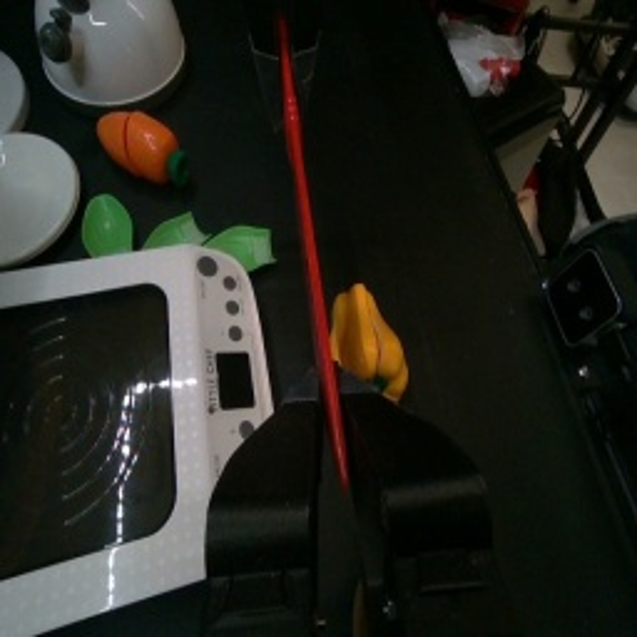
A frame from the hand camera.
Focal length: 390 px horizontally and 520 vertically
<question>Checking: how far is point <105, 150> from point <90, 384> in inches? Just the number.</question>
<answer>6.5</answer>
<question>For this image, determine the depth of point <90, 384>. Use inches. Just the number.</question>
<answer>8.1</answer>
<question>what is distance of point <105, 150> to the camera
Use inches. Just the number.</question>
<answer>11.9</answer>
